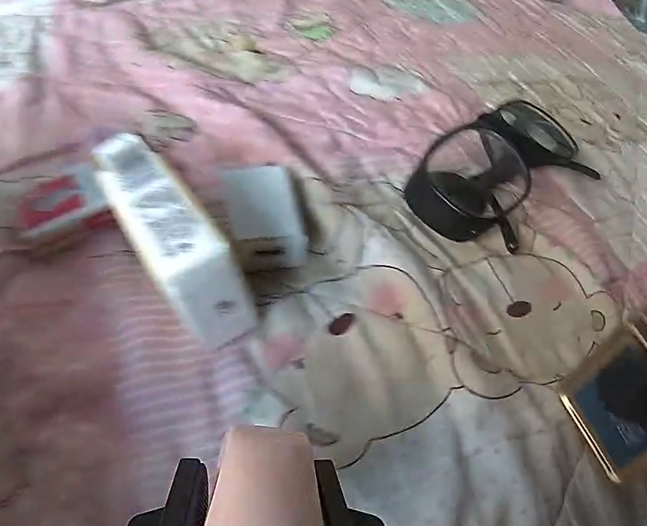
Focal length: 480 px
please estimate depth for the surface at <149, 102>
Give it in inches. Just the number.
10.6

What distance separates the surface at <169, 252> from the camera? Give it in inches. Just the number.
5.5

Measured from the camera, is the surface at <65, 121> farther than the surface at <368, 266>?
yep

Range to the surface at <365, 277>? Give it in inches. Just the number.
7.9

